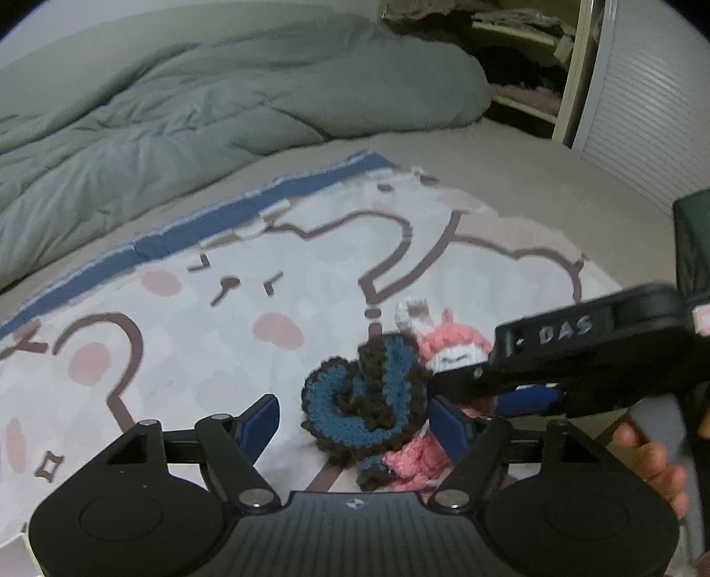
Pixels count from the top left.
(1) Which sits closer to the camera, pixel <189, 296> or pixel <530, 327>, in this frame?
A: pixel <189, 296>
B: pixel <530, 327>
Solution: B: pixel <530, 327>
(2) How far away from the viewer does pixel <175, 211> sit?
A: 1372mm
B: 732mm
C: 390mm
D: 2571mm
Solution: C: 390mm
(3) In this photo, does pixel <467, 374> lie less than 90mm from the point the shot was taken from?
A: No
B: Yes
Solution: A: No
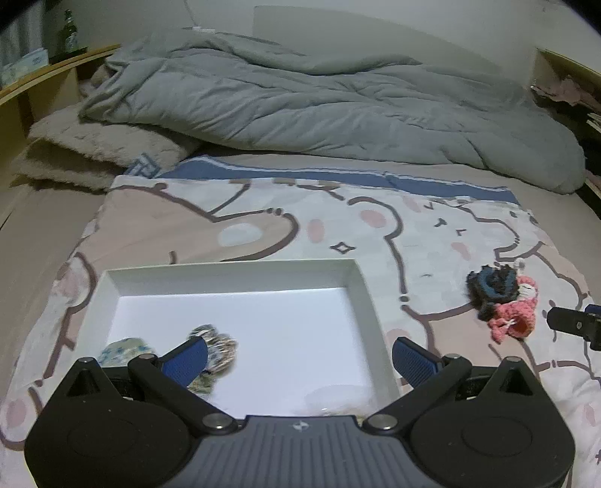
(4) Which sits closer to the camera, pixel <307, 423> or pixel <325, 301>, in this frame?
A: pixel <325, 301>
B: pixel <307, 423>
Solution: B: pixel <307, 423>
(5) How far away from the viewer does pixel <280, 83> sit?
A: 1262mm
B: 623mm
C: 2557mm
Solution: B: 623mm
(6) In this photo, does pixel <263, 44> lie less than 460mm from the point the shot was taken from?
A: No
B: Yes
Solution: A: No
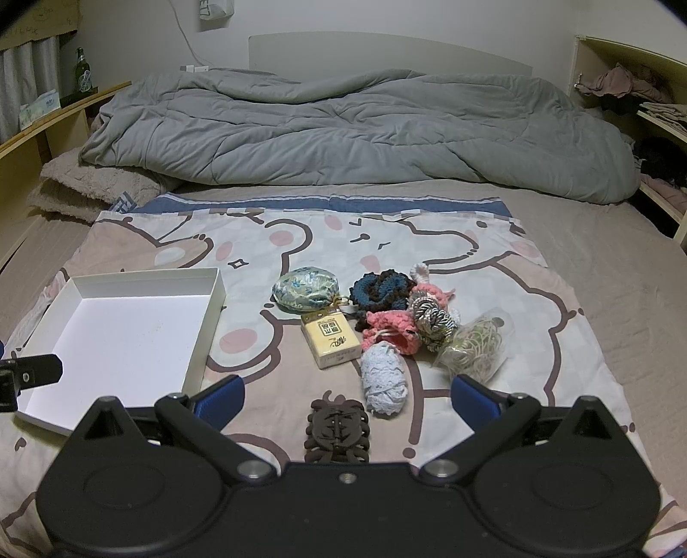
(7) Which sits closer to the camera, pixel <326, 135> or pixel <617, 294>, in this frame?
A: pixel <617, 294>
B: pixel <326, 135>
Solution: A: pixel <617, 294>
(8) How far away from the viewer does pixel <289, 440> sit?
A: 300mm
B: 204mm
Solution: A: 300mm
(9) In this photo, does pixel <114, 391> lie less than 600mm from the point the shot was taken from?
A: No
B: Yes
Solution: B: Yes
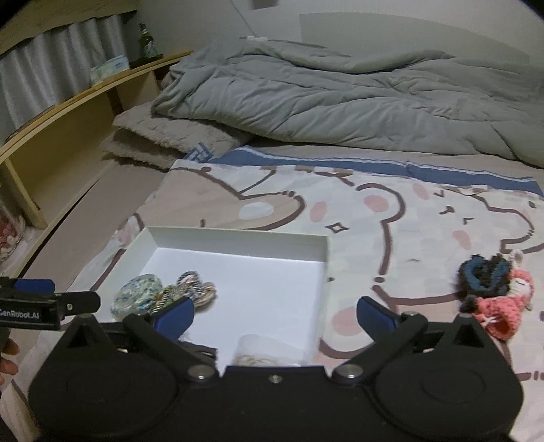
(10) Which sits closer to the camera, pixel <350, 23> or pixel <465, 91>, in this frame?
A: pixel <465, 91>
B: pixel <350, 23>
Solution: A: pixel <465, 91>
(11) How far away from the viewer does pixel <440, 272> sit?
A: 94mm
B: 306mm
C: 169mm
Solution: B: 306mm
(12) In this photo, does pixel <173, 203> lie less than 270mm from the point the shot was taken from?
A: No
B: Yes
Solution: A: No
